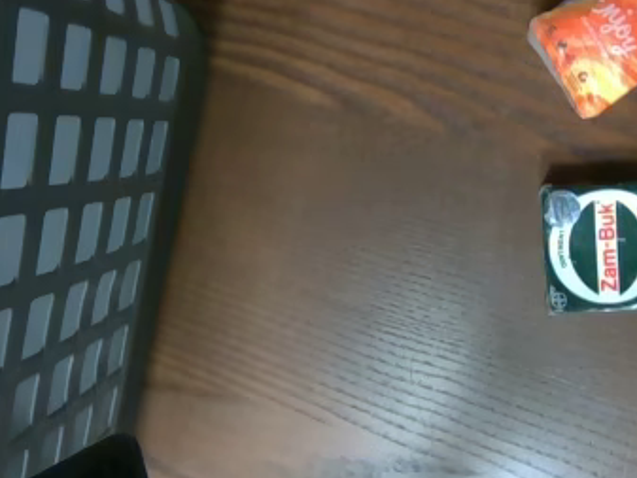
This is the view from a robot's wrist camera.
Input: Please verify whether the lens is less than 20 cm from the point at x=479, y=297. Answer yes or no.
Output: No
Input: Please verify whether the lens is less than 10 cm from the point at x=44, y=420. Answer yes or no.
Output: No
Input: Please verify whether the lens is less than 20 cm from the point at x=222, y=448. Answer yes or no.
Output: No
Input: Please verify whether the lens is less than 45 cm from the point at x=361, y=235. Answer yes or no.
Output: Yes
